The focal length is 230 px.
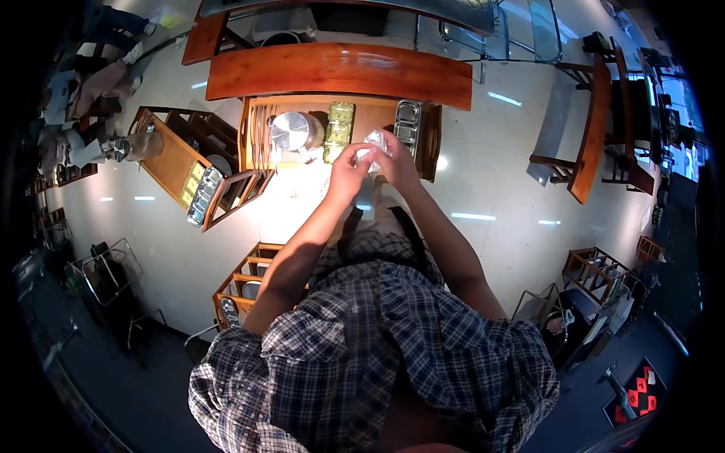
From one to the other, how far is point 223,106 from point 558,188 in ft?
9.29

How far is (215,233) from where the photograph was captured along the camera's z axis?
1.46 meters

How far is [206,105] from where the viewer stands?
3.892 ft

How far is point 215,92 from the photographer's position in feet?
2.64

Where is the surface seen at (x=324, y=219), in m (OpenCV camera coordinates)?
(-0.067, 0.002, 0.414)

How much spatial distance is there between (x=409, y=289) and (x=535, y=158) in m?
1.82

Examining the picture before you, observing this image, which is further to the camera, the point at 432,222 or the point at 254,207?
the point at 254,207

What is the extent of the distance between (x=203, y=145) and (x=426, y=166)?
3.387 feet

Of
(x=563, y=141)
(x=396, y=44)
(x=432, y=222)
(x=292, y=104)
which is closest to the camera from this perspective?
(x=432, y=222)

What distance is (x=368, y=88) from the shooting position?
0.82 m

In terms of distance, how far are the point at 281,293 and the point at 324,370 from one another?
0.24 metres

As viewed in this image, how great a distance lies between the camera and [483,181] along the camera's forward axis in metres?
1.46

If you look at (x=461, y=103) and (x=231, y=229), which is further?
(x=231, y=229)

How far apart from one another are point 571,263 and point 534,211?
111.0 cm

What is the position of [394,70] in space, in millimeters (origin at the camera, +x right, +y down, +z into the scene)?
(131, -599, 794)

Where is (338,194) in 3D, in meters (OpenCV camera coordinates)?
(-0.042, -0.043, 0.415)

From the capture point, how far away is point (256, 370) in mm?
163

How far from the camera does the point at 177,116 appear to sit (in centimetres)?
87.3

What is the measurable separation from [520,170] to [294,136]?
1.67m

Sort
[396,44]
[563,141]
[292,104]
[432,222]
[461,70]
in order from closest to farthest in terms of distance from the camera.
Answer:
[432,222]
[292,104]
[461,70]
[396,44]
[563,141]

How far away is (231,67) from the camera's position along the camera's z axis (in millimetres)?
769

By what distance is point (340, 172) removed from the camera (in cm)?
41.4

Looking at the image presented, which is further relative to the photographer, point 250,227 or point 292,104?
point 250,227
